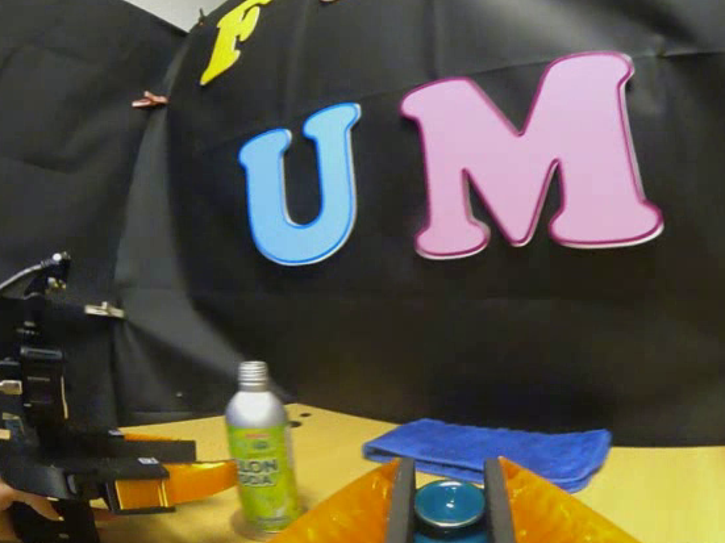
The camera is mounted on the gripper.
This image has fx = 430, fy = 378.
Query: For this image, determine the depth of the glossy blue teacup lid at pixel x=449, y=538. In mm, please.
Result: 94
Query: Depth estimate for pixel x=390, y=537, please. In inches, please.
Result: 3.4
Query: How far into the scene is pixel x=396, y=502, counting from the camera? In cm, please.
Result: 10.5
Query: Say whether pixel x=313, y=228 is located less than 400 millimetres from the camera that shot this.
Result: No
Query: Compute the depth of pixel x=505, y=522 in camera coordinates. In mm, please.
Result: 86
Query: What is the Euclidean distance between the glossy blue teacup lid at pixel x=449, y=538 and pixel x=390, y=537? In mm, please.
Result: 20
